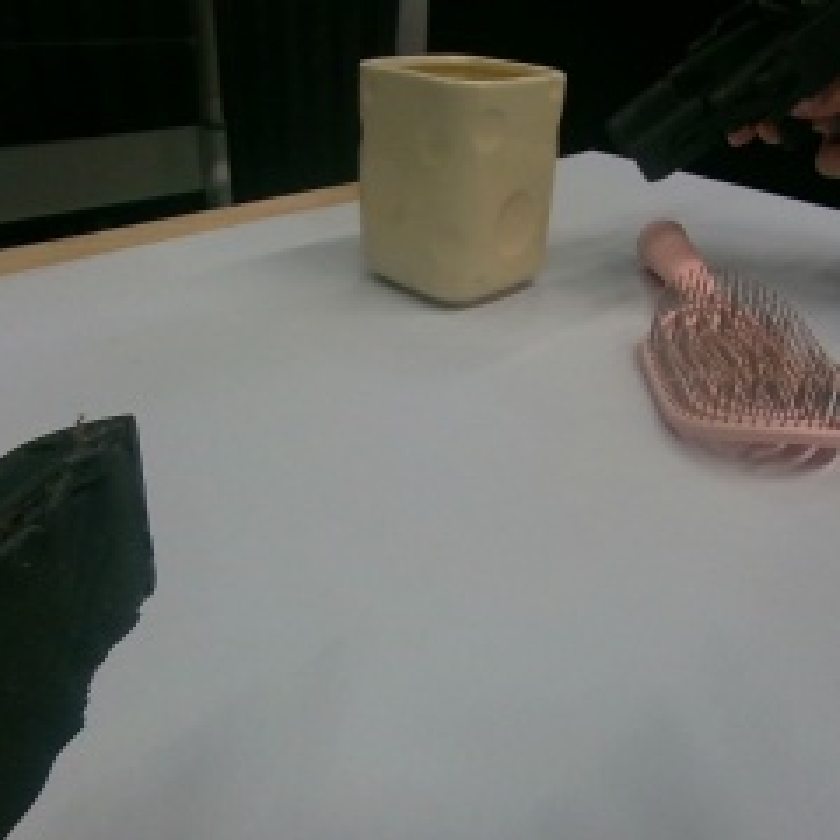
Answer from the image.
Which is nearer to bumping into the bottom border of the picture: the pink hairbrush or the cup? the pink hairbrush
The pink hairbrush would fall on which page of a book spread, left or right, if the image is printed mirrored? left
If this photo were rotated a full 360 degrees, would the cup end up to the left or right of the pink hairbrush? left
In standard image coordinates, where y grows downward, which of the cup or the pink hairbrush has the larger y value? the pink hairbrush
